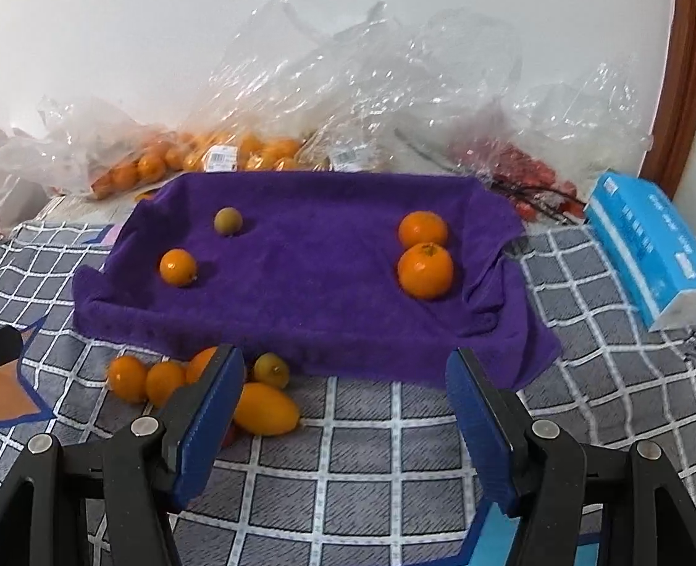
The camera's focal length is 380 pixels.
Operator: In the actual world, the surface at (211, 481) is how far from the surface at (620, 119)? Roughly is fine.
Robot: 21 inches.
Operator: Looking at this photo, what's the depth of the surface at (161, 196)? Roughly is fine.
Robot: 14 inches.
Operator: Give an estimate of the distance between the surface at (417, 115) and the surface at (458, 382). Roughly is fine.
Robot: 12 inches.
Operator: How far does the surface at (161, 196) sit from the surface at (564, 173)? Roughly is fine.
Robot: 18 inches.
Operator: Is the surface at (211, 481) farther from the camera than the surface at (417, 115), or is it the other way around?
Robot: The surface at (417, 115).
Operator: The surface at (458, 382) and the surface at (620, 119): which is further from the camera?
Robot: The surface at (620, 119).
